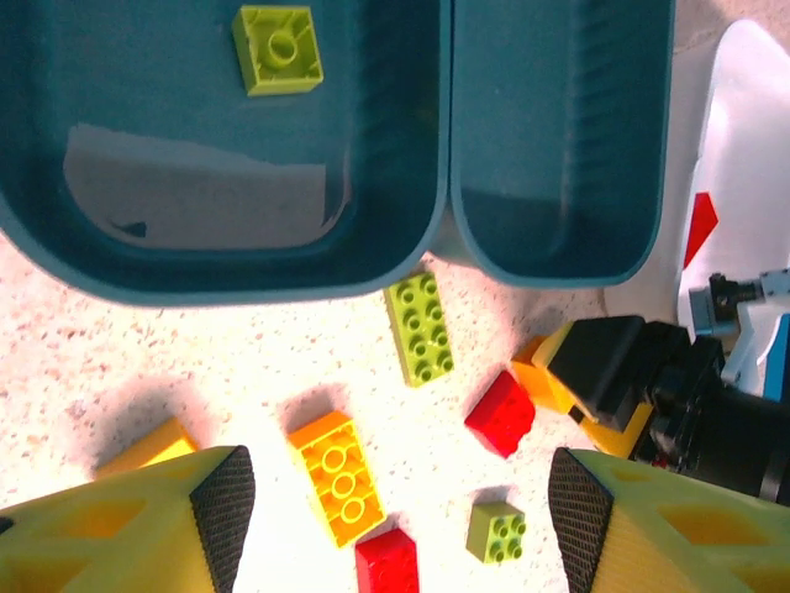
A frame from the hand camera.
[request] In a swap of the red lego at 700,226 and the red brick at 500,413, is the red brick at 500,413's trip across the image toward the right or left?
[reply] right
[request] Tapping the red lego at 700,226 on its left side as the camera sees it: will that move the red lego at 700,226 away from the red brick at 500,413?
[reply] yes
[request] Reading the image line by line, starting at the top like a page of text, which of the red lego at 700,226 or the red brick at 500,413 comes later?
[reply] the red brick
